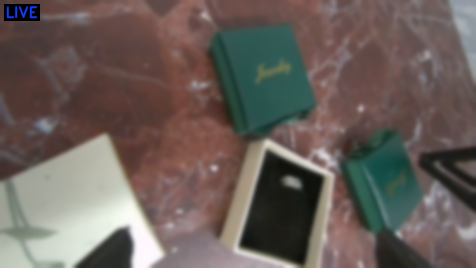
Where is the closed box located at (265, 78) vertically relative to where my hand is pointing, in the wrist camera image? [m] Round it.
0.01 metres up
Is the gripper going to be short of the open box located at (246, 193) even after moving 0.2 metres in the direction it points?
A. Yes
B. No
B.
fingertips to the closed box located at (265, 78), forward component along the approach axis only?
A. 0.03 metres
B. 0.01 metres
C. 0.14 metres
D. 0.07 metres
C.
